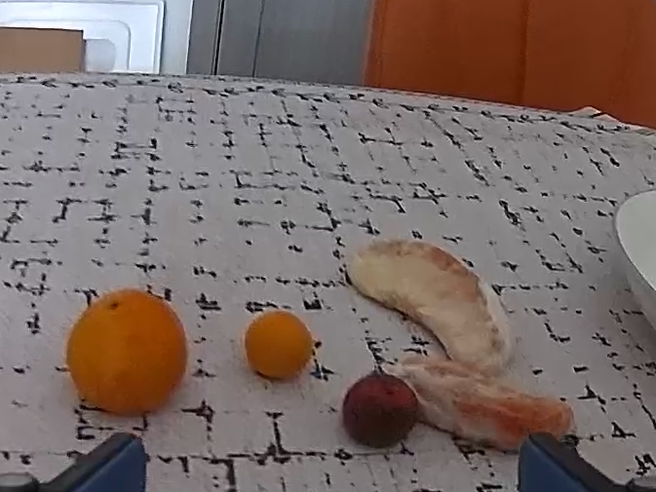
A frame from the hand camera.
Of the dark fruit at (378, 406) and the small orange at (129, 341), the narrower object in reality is the dark fruit.
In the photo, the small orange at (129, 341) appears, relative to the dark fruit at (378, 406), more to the left.
